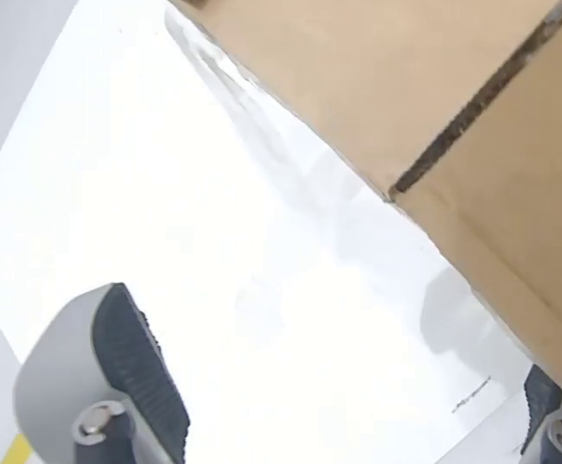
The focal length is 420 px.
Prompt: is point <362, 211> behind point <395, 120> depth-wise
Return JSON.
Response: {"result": true}

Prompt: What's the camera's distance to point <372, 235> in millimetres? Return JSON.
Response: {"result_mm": 306}

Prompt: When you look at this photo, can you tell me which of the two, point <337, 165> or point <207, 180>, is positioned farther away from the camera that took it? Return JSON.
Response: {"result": "point <207, 180>"}

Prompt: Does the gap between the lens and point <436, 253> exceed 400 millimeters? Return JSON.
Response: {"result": false}

